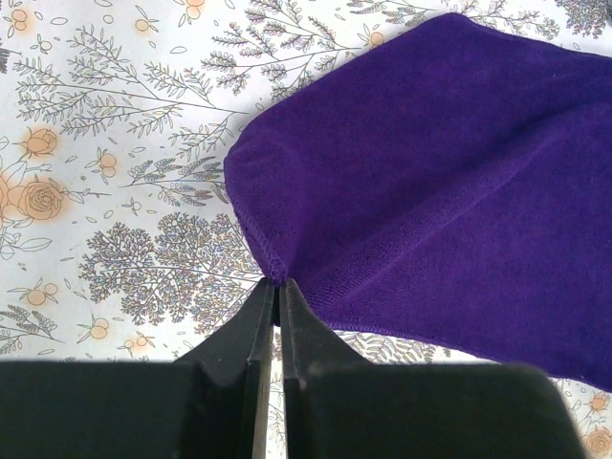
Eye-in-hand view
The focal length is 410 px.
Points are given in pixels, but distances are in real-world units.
[request] What distance is there between point [110, 155] and point [120, 188]?
[reply] I get 2.4cm.
[request] From point [486, 53], how far is point [423, 122]?
[reply] I'd say 7.8cm.
[request] How far does the camera sit from point [110, 155]?
[reply] That's 27.8cm.
[request] how far away is point [486, 53] from the camera in this shot
[reply] 33.0cm or so.
[request] Estimate the real-world distance between point [158, 232] and point [565, 122].
[reply] Estimated: 33.0cm.
[request] Which sits further from the lens, point [158, 232] or point [565, 122]?
[reply] Point [565, 122], it's more distant.
[request] From the camera, how far is point [123, 331]?
[reply] 28.4cm, roughly.
